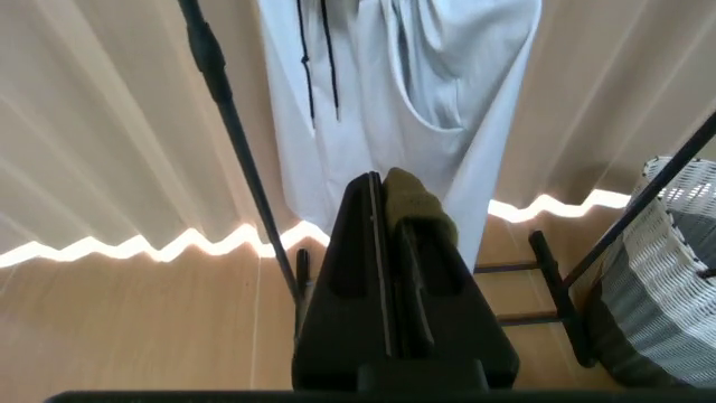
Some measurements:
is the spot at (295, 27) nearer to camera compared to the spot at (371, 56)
No
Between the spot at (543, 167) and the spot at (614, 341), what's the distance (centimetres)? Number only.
46.7
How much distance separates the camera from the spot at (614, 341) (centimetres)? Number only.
84.0
